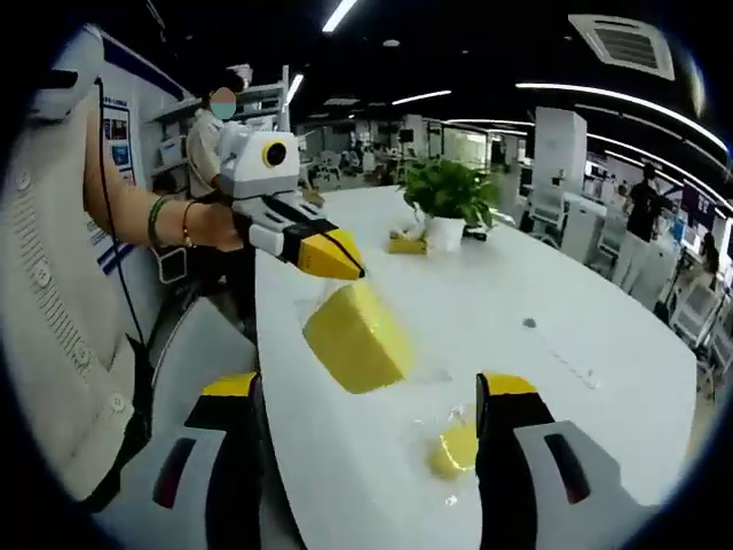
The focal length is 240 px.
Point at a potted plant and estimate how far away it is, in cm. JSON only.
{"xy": [456, 195], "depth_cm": 71.8}
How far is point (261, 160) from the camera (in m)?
0.189
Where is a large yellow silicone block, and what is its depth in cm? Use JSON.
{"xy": [352, 332], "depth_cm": 19.1}
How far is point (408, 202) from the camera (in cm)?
91.9
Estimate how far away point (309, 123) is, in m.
5.069
